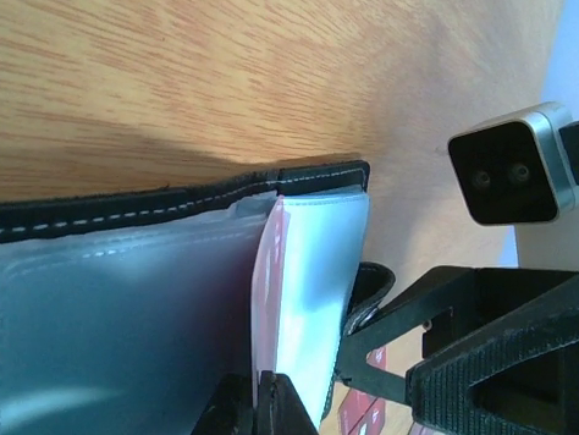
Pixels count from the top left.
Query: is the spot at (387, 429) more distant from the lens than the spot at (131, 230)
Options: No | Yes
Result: Yes
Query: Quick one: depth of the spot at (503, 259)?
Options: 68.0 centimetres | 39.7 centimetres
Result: 68.0 centimetres
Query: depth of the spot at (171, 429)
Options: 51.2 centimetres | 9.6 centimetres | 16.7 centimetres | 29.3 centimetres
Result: 9.6 centimetres
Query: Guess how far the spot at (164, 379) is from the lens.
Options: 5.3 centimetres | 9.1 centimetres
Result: 9.1 centimetres
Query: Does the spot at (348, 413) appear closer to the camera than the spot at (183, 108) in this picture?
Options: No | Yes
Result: No
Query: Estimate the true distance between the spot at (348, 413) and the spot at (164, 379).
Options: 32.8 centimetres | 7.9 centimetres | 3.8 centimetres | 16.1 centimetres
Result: 16.1 centimetres
